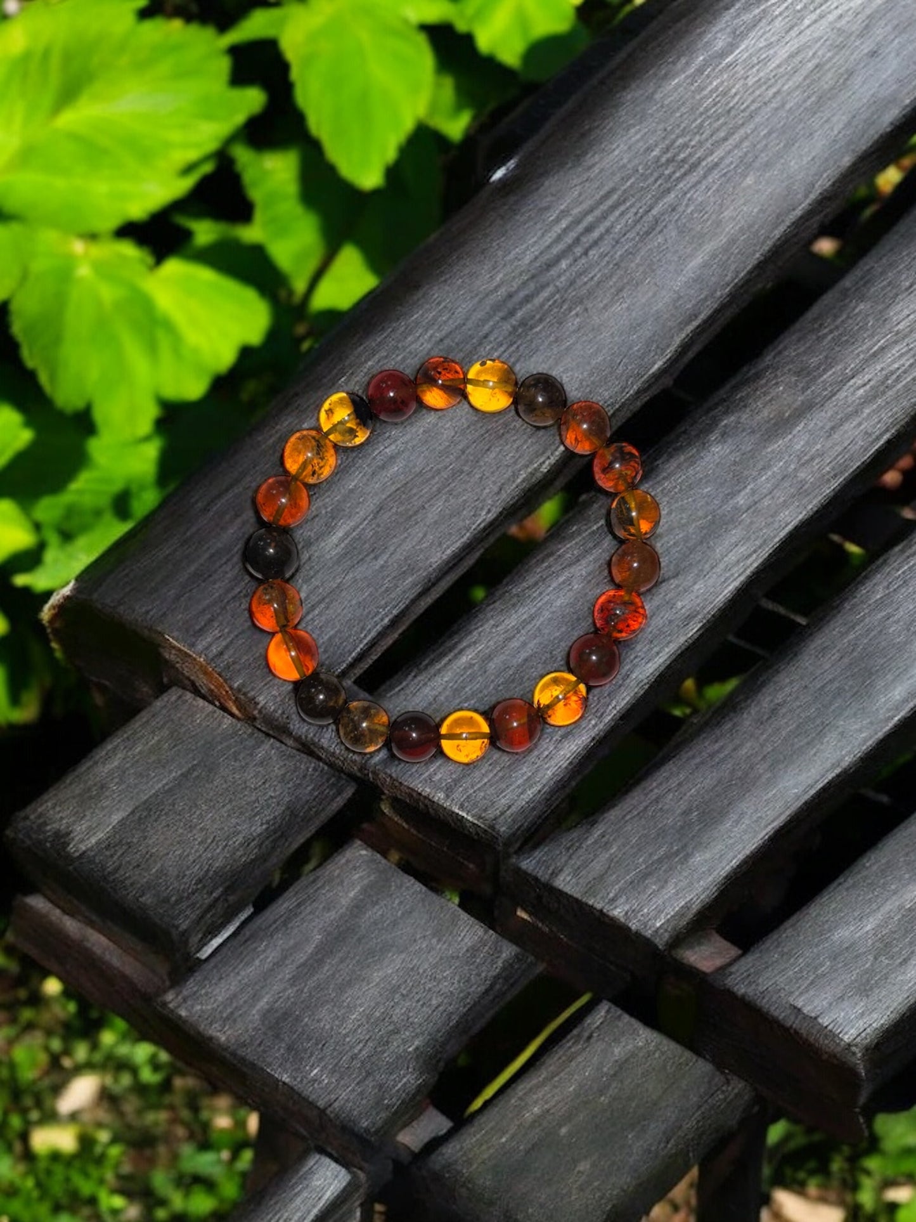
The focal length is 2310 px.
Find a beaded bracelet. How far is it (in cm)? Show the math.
Pixel: (584, 650)
Edge pixels: (287, 680), (628, 445)
Size in pixels = √((628 − 287)² + (680 − 445)²) = 414 px
Actual size ≈ 7.4 cm
Depth = focal length × actual size / size in pixels = 2310 × 7.4 / 414 = 41.3 cm
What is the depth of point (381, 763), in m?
0.407
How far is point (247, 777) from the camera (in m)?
0.408
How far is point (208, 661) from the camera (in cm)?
41.2
